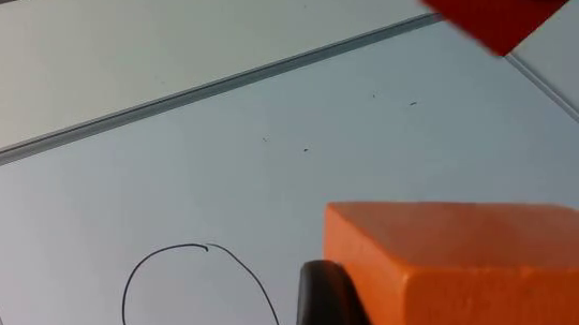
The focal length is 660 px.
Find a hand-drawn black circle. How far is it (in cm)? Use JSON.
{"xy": [134, 306], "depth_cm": 47.1}
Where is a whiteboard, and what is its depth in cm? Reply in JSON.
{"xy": [343, 173], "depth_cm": 57.8}
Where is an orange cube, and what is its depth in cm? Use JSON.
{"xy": [461, 262], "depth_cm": 9.3}
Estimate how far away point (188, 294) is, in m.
0.482
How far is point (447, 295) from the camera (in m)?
0.090
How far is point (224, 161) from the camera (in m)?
0.571
